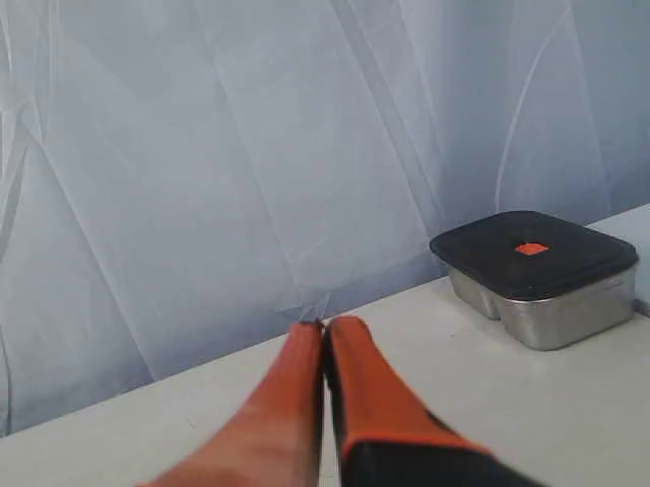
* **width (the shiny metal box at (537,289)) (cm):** 23.8
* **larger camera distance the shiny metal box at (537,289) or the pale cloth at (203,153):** pale cloth
